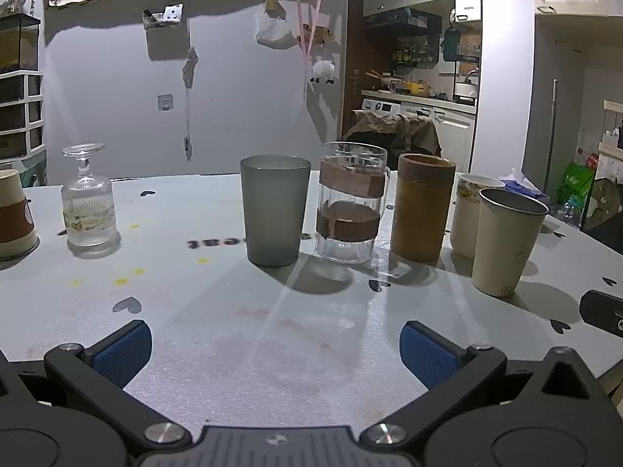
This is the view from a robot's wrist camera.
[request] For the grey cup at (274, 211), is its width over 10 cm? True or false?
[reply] false
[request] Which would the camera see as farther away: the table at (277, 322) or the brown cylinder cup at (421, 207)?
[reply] brown cylinder cup
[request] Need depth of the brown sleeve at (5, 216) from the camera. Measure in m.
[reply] 0.383
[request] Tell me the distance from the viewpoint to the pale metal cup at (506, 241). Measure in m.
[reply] 0.330
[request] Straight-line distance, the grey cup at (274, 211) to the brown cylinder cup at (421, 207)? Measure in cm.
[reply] 17.4
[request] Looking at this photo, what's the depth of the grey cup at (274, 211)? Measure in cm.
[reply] 38.7
